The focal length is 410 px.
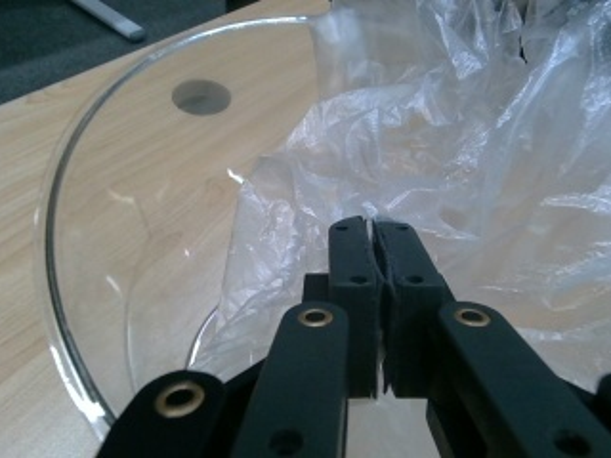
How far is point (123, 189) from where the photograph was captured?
0.932 ft

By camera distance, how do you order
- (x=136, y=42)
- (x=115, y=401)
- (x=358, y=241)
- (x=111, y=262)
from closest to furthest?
(x=358, y=241), (x=115, y=401), (x=111, y=262), (x=136, y=42)

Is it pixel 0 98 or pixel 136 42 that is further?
pixel 136 42

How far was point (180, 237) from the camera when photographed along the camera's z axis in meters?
0.269

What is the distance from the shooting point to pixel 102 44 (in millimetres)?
1431

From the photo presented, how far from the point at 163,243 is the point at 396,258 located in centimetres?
20.6

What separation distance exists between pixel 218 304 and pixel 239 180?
0.100 m

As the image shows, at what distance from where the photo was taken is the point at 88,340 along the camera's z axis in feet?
0.730

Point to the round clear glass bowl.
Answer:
(65, 237)

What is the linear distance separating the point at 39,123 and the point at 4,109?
0.092ft

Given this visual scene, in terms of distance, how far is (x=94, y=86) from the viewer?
34.2 centimetres

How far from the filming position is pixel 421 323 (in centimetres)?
7.9

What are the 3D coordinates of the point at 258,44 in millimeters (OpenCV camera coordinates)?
(-47, -186, 420)

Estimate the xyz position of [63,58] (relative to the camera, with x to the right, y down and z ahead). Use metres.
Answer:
(-0.775, -0.550, 1.359)

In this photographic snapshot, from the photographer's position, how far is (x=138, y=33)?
4.795ft

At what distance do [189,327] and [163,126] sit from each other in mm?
169

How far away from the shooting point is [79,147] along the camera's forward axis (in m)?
0.300

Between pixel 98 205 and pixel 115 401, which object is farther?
pixel 98 205
